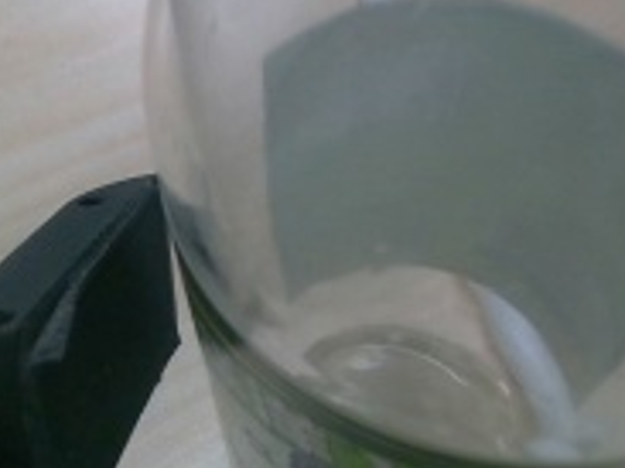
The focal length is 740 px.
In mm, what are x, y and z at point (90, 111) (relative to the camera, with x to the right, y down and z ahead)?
(-63, -36, 216)

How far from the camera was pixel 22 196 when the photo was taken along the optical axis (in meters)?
0.20

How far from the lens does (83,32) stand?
0.23 metres

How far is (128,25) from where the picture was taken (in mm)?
236

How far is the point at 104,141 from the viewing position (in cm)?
21.0

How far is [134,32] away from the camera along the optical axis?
23.4 cm

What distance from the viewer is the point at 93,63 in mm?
226

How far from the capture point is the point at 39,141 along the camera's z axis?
20.9 cm

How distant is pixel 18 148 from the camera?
20.8 centimetres

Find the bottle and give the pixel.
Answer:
[449,155]

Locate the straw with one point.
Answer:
(527, 367)
